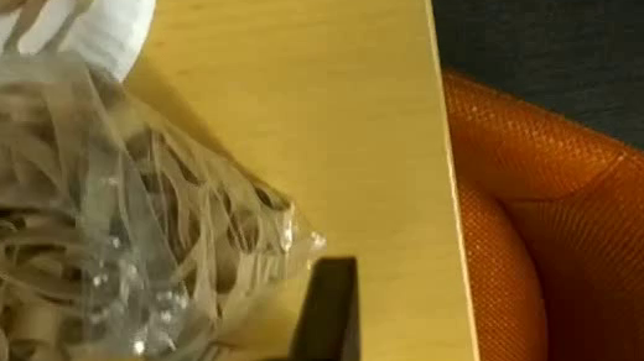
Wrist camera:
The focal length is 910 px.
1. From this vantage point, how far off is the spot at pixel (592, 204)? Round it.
23 in
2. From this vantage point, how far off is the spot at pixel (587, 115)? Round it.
50 in
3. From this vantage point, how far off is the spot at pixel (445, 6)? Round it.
50 in
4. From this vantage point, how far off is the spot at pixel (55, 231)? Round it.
14 in
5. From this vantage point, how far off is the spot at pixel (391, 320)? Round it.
19 in
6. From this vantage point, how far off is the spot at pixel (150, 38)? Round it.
20 in
